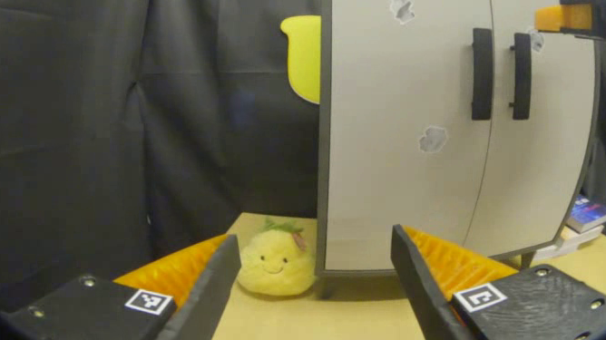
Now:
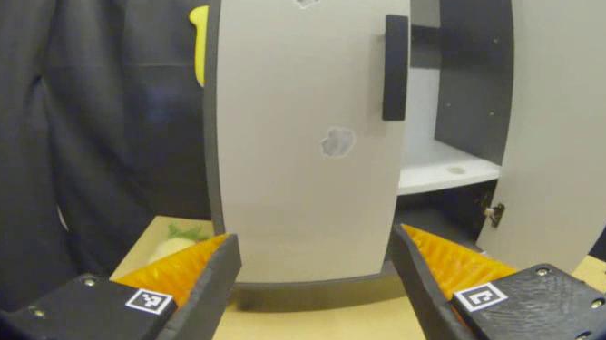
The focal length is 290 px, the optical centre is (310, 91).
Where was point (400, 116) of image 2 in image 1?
[487, 116]
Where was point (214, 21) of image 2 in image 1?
[327, 36]
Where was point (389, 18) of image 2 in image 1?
[476, 31]
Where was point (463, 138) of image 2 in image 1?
hidden
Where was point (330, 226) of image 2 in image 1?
[420, 216]
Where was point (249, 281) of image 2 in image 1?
[344, 269]
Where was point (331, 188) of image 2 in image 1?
[425, 181]
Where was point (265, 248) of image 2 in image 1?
[362, 238]
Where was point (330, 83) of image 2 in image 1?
[428, 89]
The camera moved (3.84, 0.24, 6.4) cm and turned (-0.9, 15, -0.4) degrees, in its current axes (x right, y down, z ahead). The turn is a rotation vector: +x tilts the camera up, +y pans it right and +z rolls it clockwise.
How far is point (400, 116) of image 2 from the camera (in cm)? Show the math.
Match in image 1: (487, 116)
Lens distortion: too large to triangulate
Depth by eye: about 35.7 cm
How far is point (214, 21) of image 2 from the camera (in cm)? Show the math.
Match in image 1: (327, 36)
Lens distortion: too large to triangulate
Depth by eye: about 34.4 cm
